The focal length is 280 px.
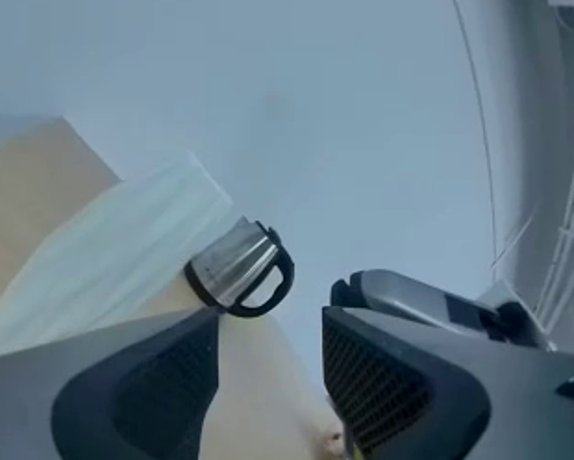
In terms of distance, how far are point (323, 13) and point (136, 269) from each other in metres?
0.81

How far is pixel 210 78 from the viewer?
1.951ft

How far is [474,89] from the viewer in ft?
3.45

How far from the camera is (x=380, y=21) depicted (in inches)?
27.98

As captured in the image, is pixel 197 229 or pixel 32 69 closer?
pixel 197 229

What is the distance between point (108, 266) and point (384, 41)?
38.02 inches

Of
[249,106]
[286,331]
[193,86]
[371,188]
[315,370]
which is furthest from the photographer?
[315,370]

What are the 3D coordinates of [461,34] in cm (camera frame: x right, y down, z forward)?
(75.0, -77.6, 88.2)

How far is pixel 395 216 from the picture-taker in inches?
44.78

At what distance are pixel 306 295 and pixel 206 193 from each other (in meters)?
1.00

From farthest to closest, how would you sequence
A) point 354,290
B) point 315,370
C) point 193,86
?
point 315,370 → point 193,86 → point 354,290

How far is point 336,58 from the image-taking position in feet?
2.33

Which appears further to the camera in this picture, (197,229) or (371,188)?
(371,188)

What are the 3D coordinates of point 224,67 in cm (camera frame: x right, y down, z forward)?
(-15.1, -39.3, 59.7)

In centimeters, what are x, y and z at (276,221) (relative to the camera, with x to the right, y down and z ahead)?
(-3.1, -2.5, 87.8)

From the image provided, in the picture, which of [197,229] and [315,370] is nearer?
[197,229]

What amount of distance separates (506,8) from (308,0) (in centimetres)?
125.0

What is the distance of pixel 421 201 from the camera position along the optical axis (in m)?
1.18

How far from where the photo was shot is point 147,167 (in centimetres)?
63.1

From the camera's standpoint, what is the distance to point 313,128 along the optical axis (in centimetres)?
78.5

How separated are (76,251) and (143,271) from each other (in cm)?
3.7

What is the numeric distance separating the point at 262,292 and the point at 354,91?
644 mm

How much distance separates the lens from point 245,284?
2.086 feet
